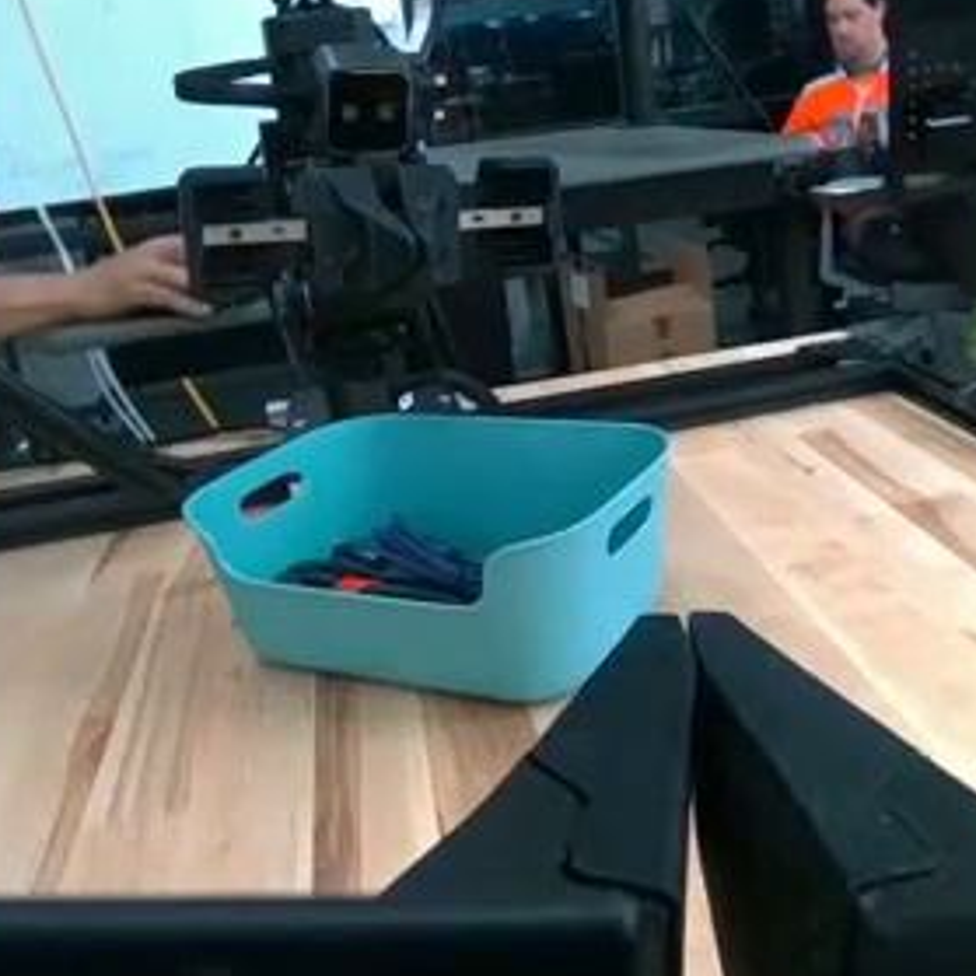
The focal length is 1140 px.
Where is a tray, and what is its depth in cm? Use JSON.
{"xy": [494, 631], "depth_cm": 44.7}
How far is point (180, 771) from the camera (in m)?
0.449
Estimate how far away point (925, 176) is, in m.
2.347
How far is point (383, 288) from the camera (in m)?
0.541
